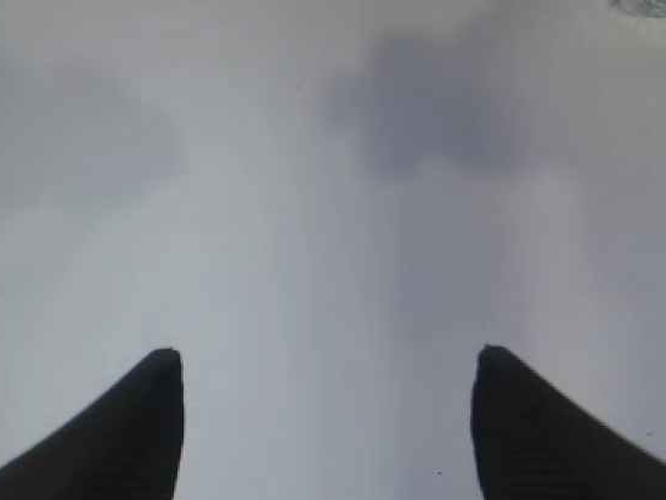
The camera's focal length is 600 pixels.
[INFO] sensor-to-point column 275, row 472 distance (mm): 286
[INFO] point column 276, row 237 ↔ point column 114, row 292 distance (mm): 78
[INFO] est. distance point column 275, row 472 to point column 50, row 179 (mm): 170
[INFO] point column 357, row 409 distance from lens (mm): 288
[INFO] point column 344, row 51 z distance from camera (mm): 274
